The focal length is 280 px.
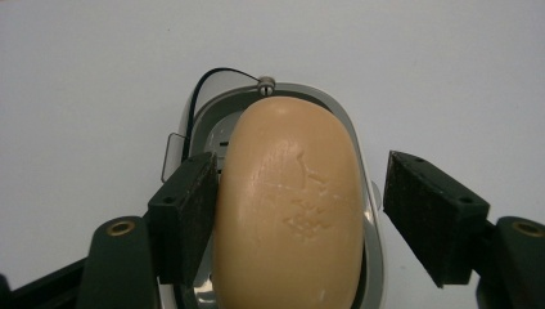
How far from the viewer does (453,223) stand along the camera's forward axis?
6.7 cm

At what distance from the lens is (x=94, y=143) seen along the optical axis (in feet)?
0.610

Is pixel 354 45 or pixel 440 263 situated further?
pixel 354 45

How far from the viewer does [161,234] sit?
67 millimetres

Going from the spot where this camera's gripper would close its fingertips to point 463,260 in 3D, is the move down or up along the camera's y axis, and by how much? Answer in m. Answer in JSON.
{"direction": "down", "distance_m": 0.019}

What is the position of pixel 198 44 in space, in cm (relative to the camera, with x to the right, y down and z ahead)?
(-6.3, -9.3, 23.6)

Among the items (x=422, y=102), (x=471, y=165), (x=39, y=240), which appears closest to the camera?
(x=39, y=240)

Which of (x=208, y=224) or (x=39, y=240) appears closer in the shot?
(x=208, y=224)

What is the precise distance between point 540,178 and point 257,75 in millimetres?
205

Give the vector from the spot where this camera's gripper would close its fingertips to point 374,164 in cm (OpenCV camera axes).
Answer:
(5.7, -0.1, 6.9)

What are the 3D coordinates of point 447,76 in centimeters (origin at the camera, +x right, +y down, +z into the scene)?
(14.1, -6.3, 22.3)

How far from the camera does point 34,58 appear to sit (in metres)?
0.223

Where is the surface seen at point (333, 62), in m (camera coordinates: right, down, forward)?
(0.050, -0.076, 0.228)

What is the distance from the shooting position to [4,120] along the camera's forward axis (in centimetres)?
19.3

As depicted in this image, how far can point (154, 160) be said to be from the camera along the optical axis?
18.1cm

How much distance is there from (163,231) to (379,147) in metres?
0.159

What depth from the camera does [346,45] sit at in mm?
239

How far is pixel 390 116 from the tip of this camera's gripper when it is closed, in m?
0.122

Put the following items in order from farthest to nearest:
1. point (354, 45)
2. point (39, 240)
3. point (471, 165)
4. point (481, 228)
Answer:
point (354, 45) → point (471, 165) → point (39, 240) → point (481, 228)

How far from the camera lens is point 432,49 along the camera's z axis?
0.239 metres

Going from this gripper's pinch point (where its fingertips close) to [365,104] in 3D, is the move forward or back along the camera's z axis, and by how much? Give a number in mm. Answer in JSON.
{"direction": "forward", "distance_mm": 93}

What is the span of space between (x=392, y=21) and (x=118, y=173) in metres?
0.262

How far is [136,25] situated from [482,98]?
293mm

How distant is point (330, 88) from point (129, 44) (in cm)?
17.2

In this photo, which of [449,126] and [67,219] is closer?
[67,219]

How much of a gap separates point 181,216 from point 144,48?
213 mm

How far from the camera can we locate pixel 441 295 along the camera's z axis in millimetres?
145
